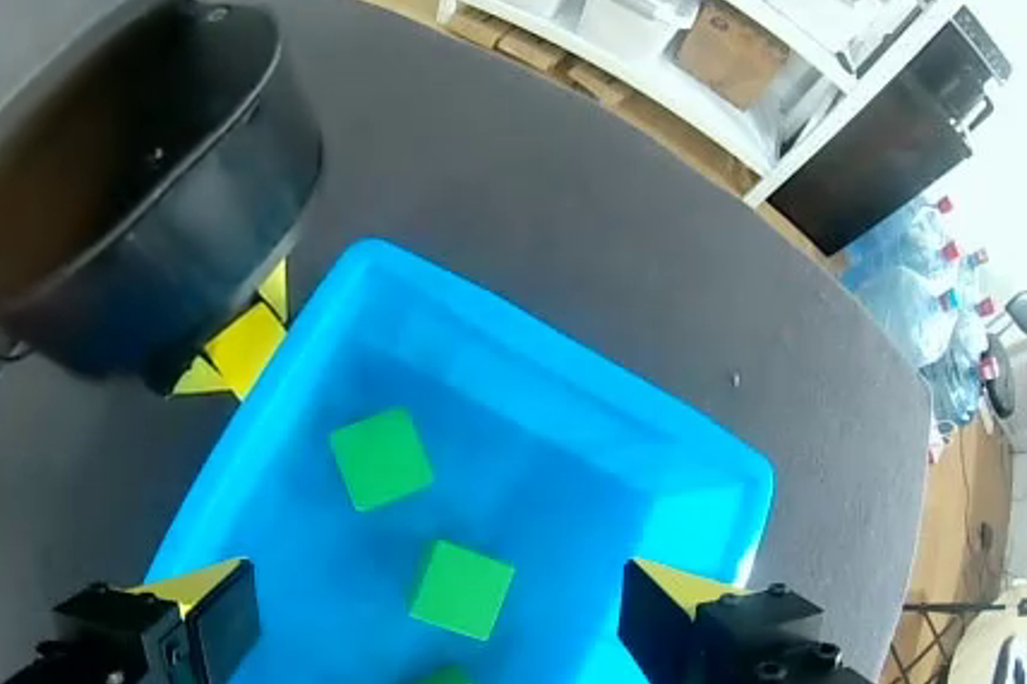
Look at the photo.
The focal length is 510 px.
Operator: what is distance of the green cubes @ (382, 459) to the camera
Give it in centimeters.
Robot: Close to 17.2 centimeters.
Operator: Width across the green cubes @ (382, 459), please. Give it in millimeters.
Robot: It's about 29 millimeters across.
